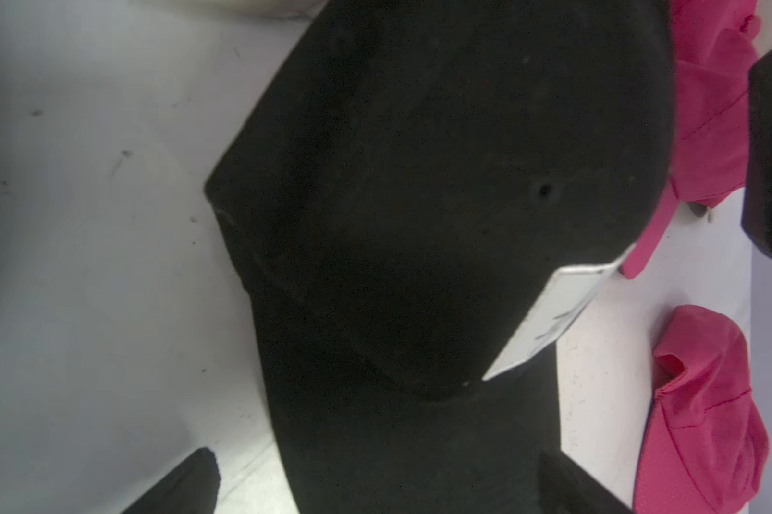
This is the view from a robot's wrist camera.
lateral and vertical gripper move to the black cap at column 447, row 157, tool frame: Right: 0.6 in and up: 3.1 in.
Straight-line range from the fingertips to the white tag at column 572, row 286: 2.9 in.
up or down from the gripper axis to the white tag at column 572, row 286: Up.
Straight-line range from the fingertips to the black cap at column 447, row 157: 3.2 in.
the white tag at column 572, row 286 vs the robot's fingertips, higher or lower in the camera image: Higher.
